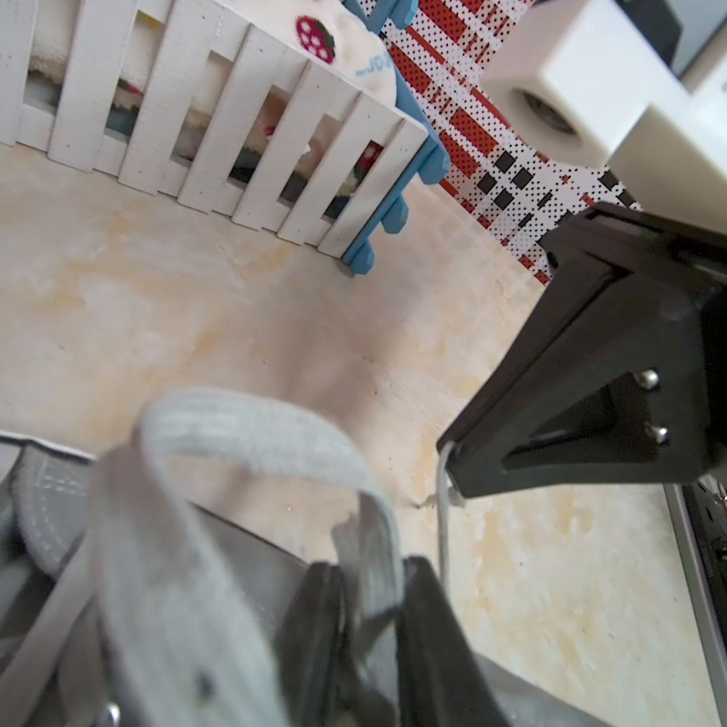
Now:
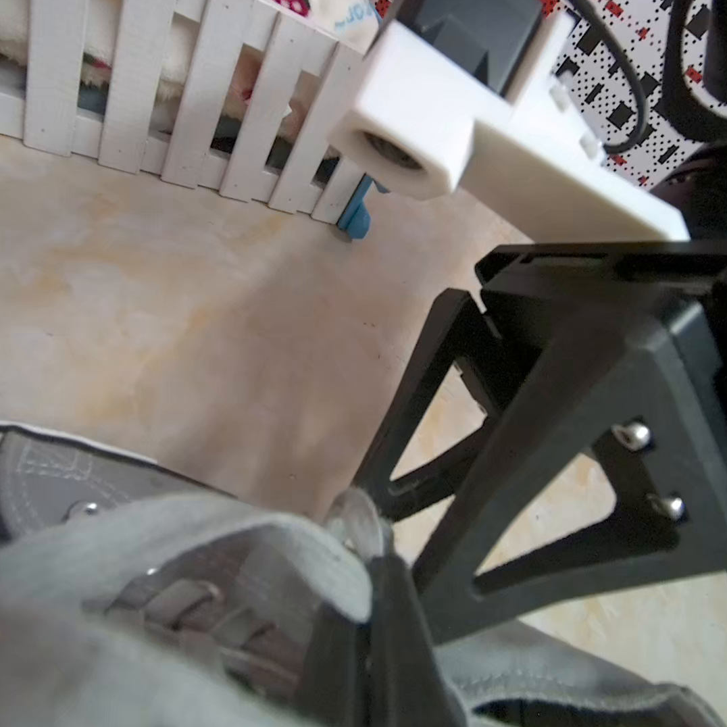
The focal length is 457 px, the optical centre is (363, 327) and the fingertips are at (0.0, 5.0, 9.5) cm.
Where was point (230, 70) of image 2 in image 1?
[256, 107]
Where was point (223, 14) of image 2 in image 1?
[256, 56]
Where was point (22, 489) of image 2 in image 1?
[42, 504]
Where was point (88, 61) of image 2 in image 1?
[122, 86]
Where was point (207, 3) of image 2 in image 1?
[243, 45]
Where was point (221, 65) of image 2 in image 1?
[248, 101]
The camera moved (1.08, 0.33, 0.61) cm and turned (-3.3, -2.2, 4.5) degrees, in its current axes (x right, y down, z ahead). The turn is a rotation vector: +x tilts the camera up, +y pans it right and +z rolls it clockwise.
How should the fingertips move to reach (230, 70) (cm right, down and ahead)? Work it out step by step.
Same point in image 1: (256, 107)
Lens distortion: small, but non-square pixels can throw off triangulation
Depth by eye ≈ 22.1 cm
Right of the camera ≈ -6.5 cm
Down from the camera ≈ -11.7 cm
From the fingertips = (right, down, depth) - fingertips = (-6.5, -11.7, 22.1) - (0.0, 5.0, 9.5) = (-6.5, -16.7, 12.6) cm
Would the fingertips close on that exact spot? no
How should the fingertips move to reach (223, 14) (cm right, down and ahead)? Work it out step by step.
Same point in image 1: (256, 56)
Lens distortion: small, but non-square pixels can throw off triangulation
Depth by eye ≈ 20.3 cm
Right of the camera ≈ -6.3 cm
Down from the camera ≈ -13.1 cm
From the fingertips = (right, down, depth) - fingertips = (-6.3, -13.1, 20.3) - (0.0, 5.0, 9.5) = (-6.3, -18.1, 10.8) cm
Would the fingertips close on that exact spot? no
